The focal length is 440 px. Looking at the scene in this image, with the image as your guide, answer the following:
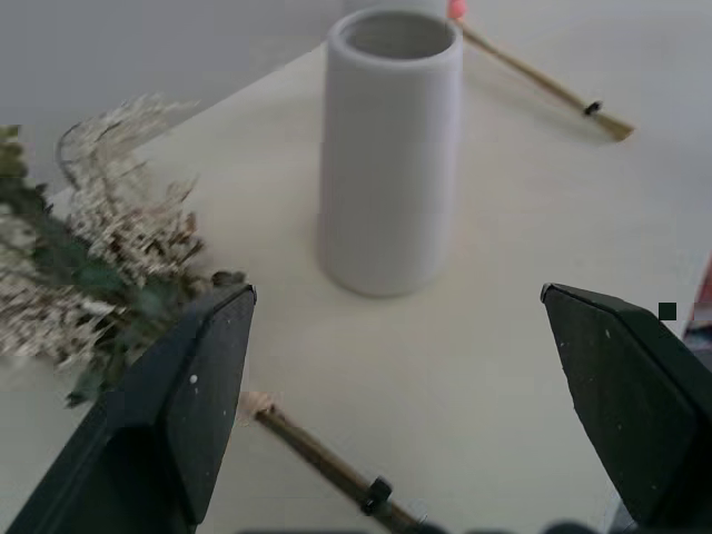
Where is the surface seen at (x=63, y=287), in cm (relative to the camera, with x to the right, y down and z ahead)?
(-14.2, 0.9, 21.1)

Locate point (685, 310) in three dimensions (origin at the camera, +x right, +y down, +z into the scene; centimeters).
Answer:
(20.0, 2.5, 26.3)

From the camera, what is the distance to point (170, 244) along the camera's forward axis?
9.47 inches

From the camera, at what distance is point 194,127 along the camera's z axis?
1.236ft

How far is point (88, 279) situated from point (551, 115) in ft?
1.226

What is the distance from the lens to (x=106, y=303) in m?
0.211

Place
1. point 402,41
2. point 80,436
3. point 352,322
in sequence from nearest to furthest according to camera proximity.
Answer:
point 80,436 → point 402,41 → point 352,322

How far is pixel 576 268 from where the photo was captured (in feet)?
0.925

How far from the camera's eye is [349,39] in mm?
194

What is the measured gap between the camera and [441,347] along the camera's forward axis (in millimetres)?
250

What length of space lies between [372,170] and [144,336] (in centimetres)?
13.7

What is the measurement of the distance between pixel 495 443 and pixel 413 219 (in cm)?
12.0

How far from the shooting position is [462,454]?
8.48 inches

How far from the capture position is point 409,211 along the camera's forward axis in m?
0.224

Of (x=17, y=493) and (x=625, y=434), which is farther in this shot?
(x=17, y=493)

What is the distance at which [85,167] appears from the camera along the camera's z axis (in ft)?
0.744

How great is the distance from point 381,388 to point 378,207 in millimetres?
97

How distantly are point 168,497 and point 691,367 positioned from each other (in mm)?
80

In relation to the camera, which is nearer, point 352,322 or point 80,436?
point 80,436

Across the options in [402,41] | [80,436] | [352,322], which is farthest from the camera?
[352,322]

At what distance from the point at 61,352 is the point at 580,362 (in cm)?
22.4

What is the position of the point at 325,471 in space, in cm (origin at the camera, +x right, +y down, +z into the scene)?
(-1.4, 9.2, 20.0)

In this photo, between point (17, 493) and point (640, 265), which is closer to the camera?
point (17, 493)
